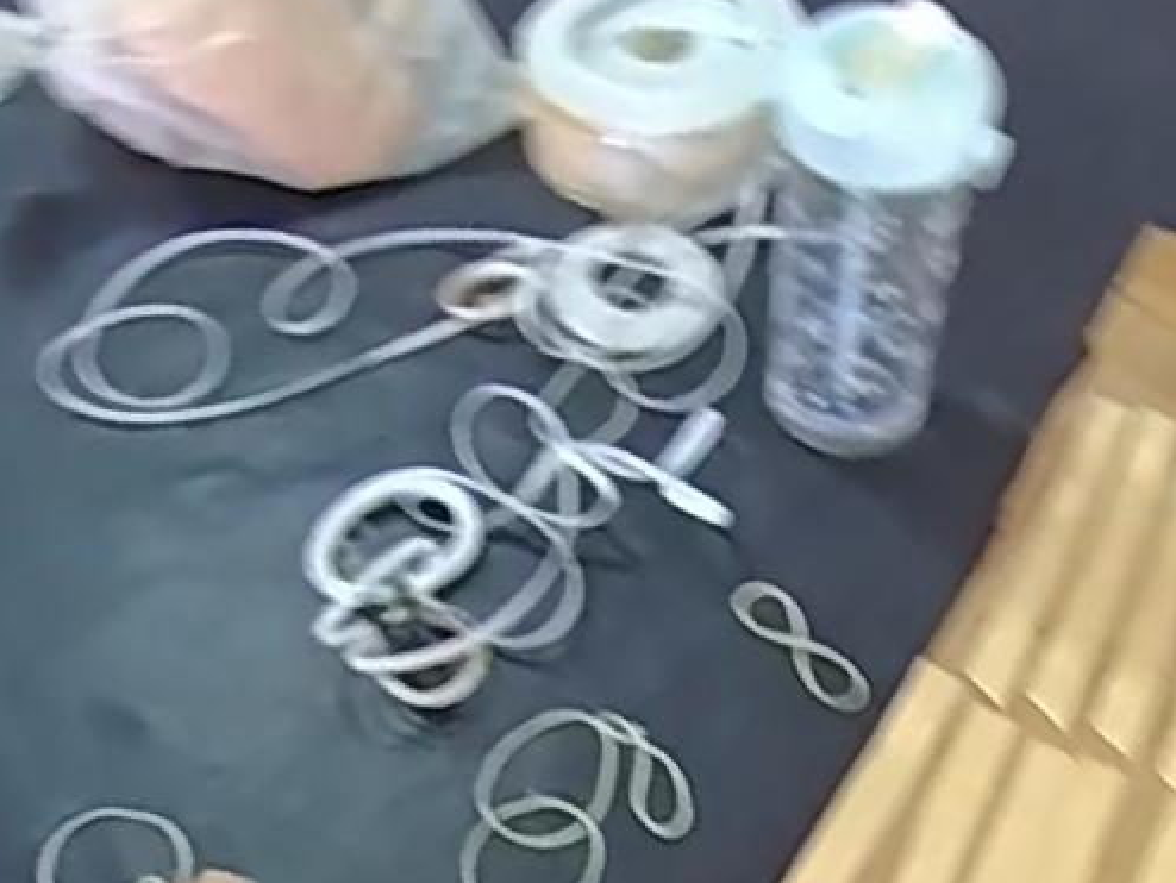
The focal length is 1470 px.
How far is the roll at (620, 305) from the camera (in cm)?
79.4
